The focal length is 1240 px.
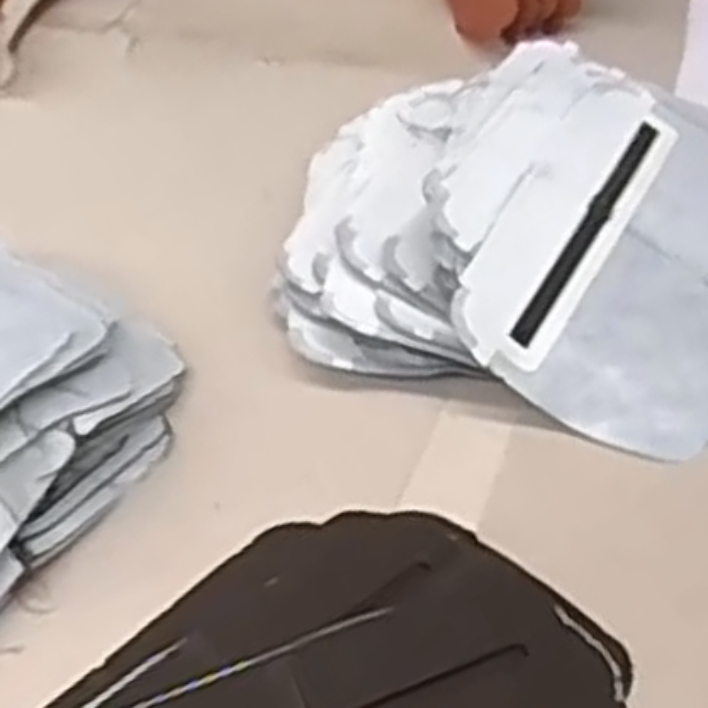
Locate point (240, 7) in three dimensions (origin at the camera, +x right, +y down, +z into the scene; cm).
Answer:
(-7.5, -23.3, 85.4)

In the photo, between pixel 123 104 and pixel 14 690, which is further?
pixel 123 104

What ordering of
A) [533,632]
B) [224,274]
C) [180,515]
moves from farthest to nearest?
[224,274] → [180,515] → [533,632]

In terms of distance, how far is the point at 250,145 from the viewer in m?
0.745

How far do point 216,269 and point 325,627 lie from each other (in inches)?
9.46

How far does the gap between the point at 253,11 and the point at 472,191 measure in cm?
34.8

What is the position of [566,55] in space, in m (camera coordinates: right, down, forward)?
(0.120, -0.169, 0.691)

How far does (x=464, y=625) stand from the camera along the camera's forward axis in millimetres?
462

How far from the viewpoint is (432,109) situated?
2.160 feet

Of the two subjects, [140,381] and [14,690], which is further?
[140,381]

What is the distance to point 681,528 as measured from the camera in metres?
0.494

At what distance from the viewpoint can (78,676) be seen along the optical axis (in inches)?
18.68

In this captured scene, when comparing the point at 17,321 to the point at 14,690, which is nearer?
the point at 14,690

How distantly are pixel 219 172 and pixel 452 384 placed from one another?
0.229 metres

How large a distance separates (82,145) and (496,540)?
0.388 metres

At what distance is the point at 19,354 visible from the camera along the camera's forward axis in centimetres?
53.2

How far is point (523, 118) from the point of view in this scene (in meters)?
0.603

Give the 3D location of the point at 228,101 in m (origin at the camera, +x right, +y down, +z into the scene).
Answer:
(-0.075, -0.155, 0.781)

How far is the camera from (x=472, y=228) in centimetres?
55.3

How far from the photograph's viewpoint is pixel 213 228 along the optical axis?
67.5cm

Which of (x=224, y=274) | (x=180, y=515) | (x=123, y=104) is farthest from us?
(x=123, y=104)

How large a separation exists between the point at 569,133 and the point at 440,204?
0.277 feet

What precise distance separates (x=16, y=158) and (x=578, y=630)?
457 mm
